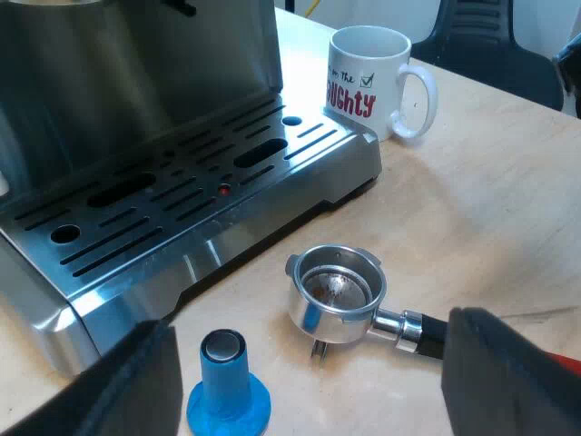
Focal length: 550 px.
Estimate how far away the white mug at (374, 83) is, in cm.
55.0
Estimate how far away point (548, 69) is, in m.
1.09
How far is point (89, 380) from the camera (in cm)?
9.0
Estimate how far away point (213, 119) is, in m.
0.50
